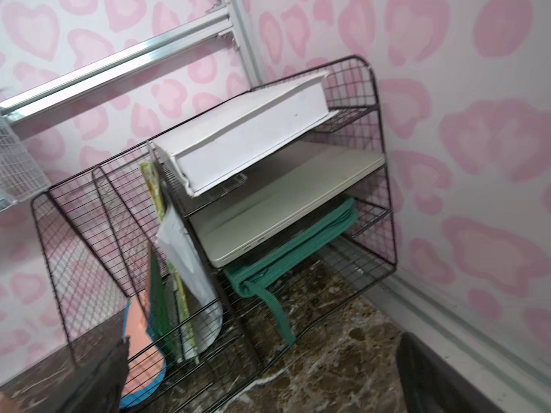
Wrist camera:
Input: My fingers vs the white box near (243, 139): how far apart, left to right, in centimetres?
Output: Left by 1.2 centimetres.
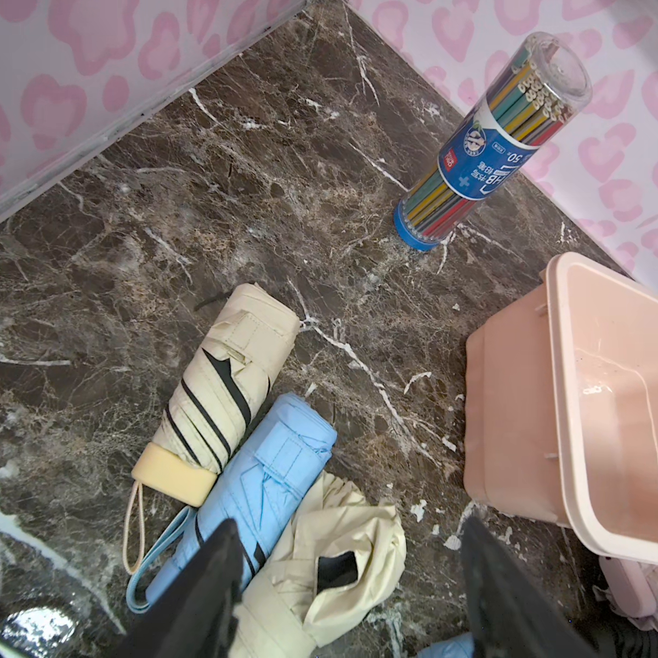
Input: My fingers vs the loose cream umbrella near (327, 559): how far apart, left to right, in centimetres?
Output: Left by 1.5 centimetres.
